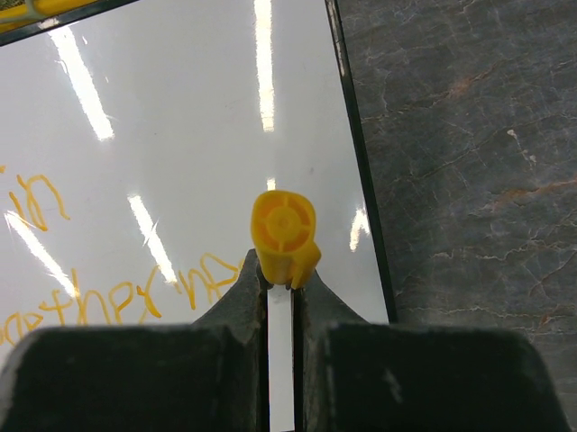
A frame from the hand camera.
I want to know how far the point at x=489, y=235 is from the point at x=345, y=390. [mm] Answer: 259 mm
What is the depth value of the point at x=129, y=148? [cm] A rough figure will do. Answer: 20 cm
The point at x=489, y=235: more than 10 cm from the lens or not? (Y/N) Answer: Y
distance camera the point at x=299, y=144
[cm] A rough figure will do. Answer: 18 cm
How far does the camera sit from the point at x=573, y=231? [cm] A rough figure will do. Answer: 24 cm
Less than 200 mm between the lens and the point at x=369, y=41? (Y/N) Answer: N
